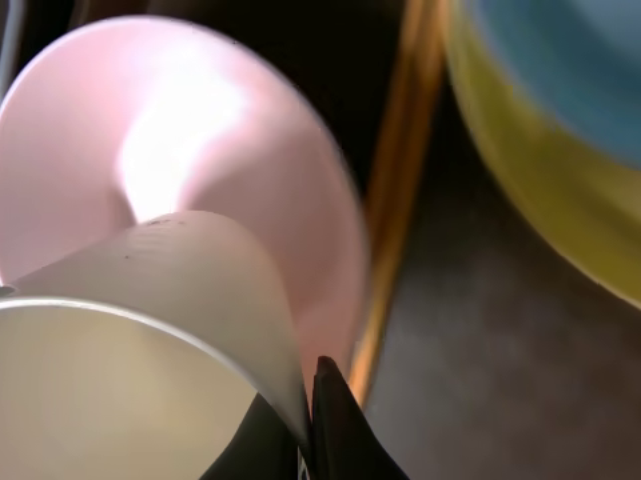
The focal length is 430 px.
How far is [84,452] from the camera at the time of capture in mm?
104

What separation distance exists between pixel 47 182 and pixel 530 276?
154 mm

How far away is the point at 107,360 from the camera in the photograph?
0.376 ft

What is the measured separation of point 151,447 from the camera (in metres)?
0.114

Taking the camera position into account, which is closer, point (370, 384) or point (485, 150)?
point (485, 150)

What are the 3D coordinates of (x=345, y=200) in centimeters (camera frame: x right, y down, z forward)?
(0.7, -1.2, 13.5)

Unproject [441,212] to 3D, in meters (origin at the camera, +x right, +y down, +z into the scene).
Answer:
(0.037, -0.009, 0.138)

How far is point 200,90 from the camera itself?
132 mm

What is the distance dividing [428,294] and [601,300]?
0.049m

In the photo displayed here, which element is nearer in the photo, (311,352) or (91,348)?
(91,348)

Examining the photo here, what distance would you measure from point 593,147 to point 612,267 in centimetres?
3.2

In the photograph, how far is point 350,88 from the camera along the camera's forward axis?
0.135 m

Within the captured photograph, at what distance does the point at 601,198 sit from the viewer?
0.121 meters

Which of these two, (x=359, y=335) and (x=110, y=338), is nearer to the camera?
(x=110, y=338)

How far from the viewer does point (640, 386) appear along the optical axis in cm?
13.5

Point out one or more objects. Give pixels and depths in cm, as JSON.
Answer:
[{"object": "light-blue bowl", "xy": [620, 67], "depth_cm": 11.2}, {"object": "small white cup", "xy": [100, 387], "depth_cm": 11.2}]

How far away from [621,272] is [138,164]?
150 millimetres

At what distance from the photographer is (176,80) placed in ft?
0.425
